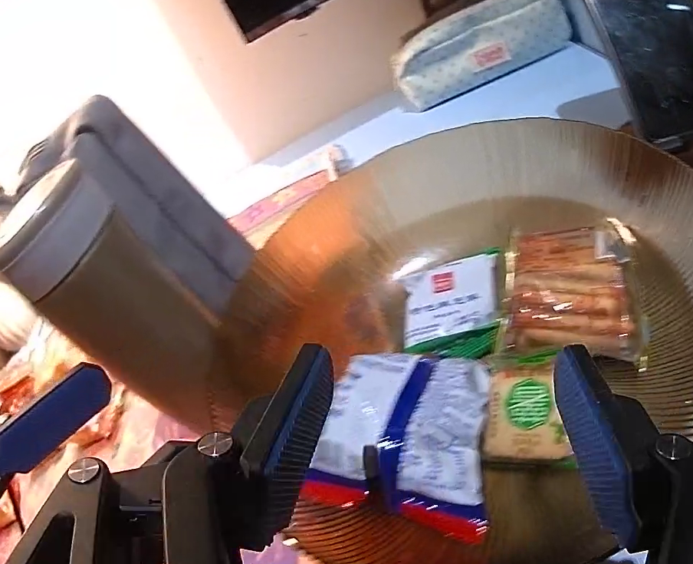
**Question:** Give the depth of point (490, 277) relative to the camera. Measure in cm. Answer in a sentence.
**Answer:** Point (490, 277) is at a depth of 26.3 centimetres.

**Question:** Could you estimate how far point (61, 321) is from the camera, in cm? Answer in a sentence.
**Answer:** Measured from the camera, point (61, 321) is 19.6 centimetres away.

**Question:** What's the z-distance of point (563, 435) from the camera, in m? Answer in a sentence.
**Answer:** Relative to the camera, point (563, 435) sits at a depth of 0.181 metres.

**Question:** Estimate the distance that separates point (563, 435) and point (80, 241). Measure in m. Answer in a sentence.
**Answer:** In the real scene, point (563, 435) and point (80, 241) are separated by 0.225 metres, point to point.

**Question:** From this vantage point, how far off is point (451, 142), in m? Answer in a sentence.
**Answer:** Point (451, 142) appears at a camera distance of 0.290 metres.

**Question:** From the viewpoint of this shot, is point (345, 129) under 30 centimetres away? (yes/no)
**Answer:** No.

